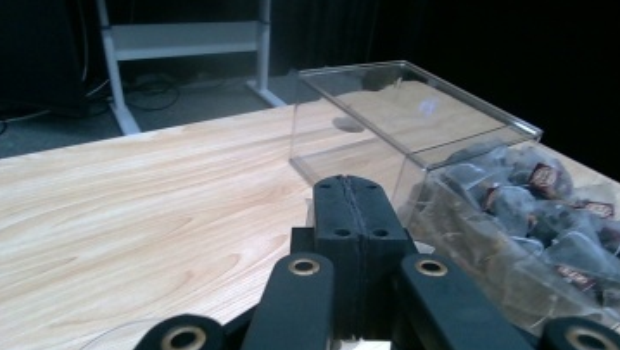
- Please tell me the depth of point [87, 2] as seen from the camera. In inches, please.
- That's 61.0 inches.
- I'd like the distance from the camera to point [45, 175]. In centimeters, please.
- Maybe 37.7 centimeters.
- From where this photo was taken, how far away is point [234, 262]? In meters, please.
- Point [234, 262] sits about 0.317 meters away.
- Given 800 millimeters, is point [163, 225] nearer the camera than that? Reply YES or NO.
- YES
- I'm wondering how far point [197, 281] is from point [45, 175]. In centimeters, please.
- They're about 21.4 centimeters apart.
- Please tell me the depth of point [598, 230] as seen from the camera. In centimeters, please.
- It's 25.7 centimeters away.
